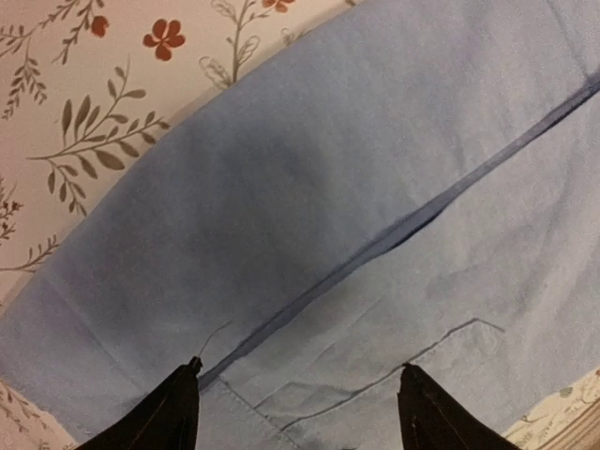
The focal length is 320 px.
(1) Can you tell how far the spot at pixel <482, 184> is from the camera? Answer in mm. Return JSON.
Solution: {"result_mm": 117}
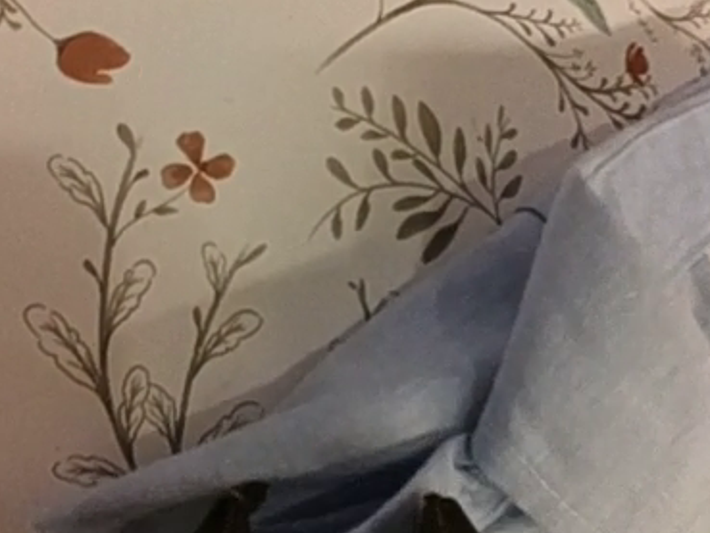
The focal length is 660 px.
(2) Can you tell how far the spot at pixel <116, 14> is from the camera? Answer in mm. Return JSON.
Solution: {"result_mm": 99}
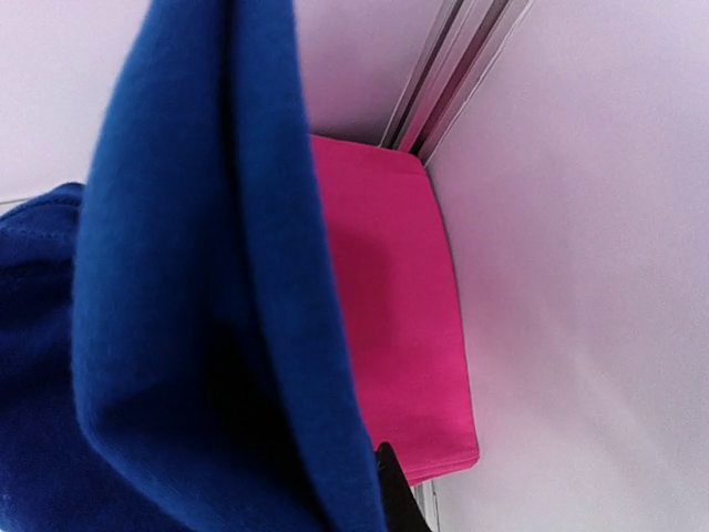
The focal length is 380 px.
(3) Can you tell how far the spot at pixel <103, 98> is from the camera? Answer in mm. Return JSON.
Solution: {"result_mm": 195}
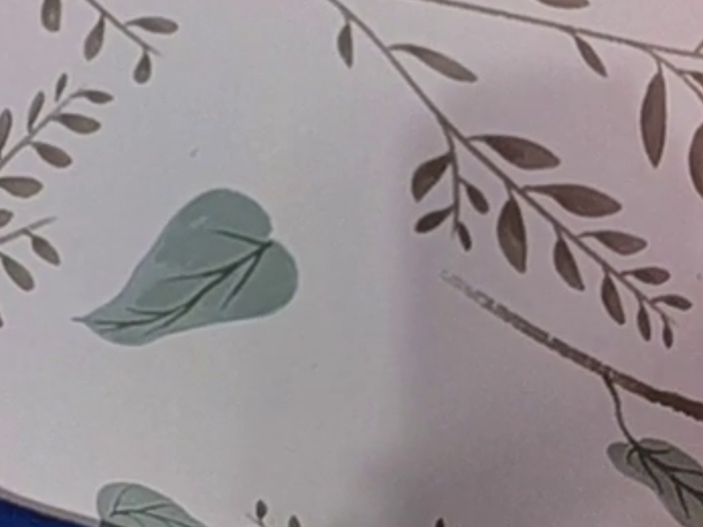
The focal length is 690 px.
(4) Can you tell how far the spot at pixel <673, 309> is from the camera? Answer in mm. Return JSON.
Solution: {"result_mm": 88}
